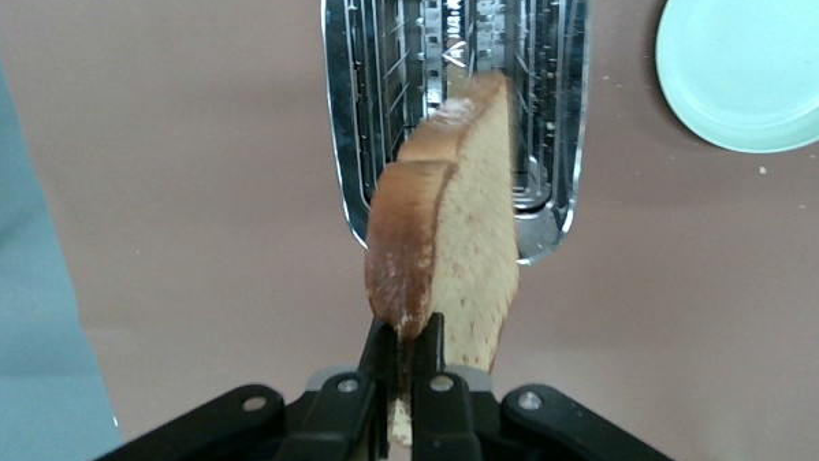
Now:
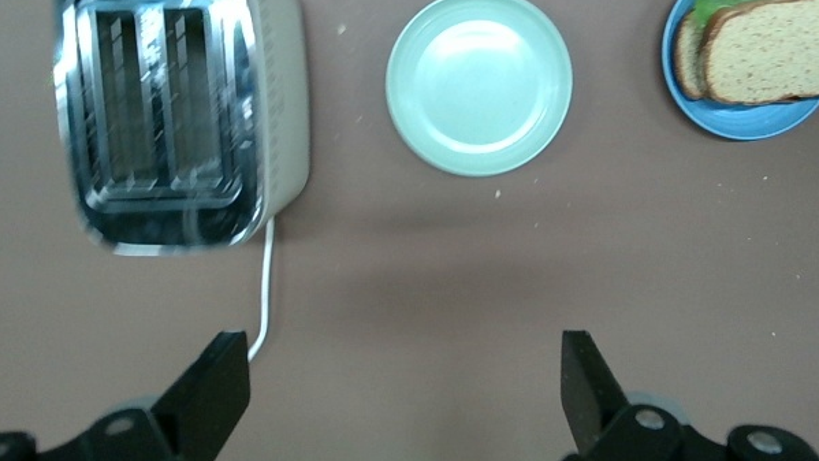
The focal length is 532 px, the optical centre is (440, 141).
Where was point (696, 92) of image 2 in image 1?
out of view
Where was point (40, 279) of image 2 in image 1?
[230, 244]
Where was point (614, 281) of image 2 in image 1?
out of view
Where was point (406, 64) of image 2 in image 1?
[680, 12]
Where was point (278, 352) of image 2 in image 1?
hidden
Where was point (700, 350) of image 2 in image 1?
out of view
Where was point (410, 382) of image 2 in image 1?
[626, 363]
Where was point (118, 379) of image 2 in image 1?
[313, 345]
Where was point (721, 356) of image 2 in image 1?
out of view
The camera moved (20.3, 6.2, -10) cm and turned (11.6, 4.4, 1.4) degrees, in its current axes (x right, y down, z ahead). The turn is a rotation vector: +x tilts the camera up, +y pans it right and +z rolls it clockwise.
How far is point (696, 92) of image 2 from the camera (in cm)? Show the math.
Same point in image 1: out of view, so can't triangulate
Estimated depth ~ 57.7 cm
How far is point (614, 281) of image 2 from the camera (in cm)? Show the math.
Same point in image 1: out of view, so can't triangulate
Estimated depth ~ 61.9 cm
